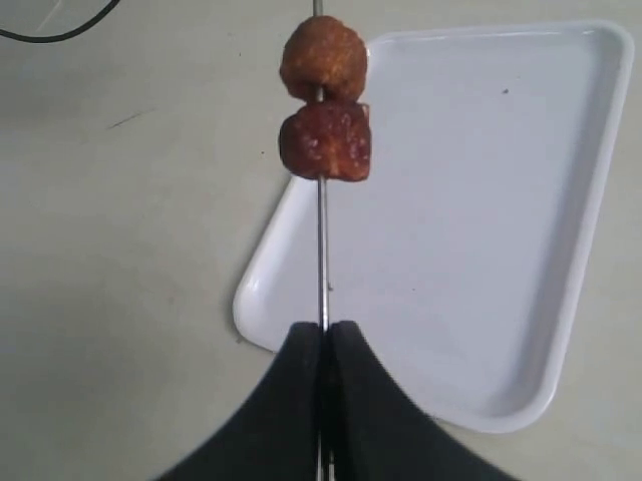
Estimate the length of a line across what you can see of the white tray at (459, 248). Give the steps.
Physical size ≈ 14.1 cm
Opposite edges: (361, 184), (591, 238)
Size in pixels = √((591 - 361)² + (238 - 184)²) = 236 px
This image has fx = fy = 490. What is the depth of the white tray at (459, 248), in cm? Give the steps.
Distance = focal length × physical size / size in pixels = 490 × 14.1 / 236 = 29.3 cm
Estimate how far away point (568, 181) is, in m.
0.275
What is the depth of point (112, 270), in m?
0.404
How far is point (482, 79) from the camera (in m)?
0.336
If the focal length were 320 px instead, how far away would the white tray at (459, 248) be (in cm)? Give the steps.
Distance = focal length × physical size / size in pixels = 320 × 14.1 / 236 = 19.1 cm
